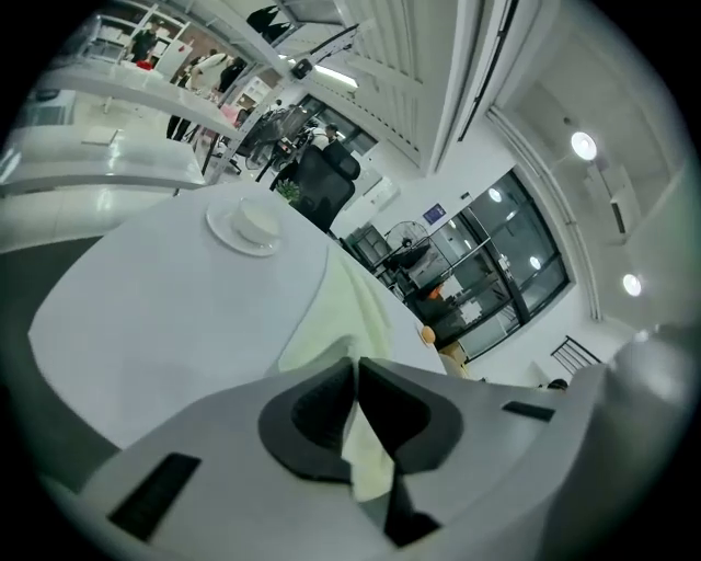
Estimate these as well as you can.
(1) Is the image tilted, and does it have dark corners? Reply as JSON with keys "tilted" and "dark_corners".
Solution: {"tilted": true, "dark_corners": true}
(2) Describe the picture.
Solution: A tilted fisheye view shows a gripper over a white table with a pale cloth and a white dish on it, in a bright workspace with shelves, a black chair, people and large dark windows in the background.
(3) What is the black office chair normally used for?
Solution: It is normally used for sitting on, such as when working at a desk.
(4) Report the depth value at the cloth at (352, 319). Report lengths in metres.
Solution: 0.39
